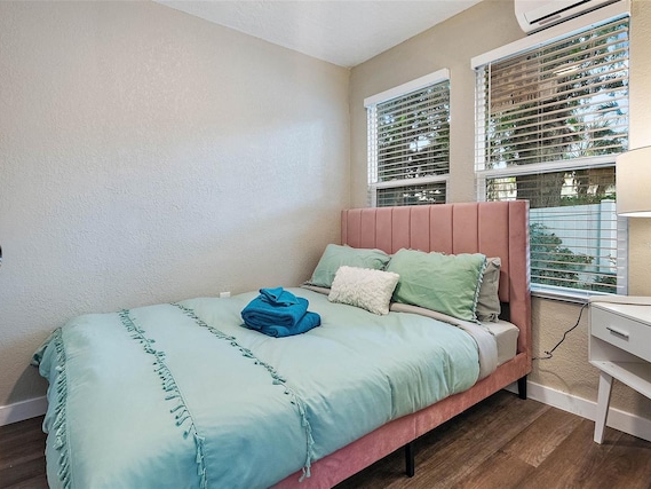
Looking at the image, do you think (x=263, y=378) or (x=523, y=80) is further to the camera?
(x=523, y=80)

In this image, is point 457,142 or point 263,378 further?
point 457,142

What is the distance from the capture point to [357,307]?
232 centimetres

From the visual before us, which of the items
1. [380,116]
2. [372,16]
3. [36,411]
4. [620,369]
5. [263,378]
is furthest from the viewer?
[380,116]

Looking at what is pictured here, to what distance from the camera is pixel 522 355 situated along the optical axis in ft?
7.35

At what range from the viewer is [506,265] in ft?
7.49

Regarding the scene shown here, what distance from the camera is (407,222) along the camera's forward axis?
9.20ft

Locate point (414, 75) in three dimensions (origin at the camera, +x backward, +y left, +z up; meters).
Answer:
(-2.96, -0.72, 1.37)

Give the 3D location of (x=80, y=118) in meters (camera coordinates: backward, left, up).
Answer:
(-2.19, 1.50, 0.77)

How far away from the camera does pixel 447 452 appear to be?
179cm

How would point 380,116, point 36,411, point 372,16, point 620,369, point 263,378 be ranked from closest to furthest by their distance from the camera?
1. point 263,378
2. point 620,369
3. point 36,411
4. point 372,16
5. point 380,116

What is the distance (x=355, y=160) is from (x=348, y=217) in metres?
0.59

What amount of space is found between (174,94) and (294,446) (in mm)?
2383

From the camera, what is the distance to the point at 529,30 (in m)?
2.25

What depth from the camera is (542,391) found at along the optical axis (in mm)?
2300

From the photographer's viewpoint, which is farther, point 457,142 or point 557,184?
point 457,142

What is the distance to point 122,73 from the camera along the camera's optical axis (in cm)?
233

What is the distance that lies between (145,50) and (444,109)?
2.17m

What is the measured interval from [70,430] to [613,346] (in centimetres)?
234

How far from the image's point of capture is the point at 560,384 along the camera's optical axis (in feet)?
7.33

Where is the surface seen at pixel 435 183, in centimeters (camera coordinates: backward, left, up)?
(-294, -88, 49)

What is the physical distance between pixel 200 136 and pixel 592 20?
8.22ft

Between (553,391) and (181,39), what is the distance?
3.38 m
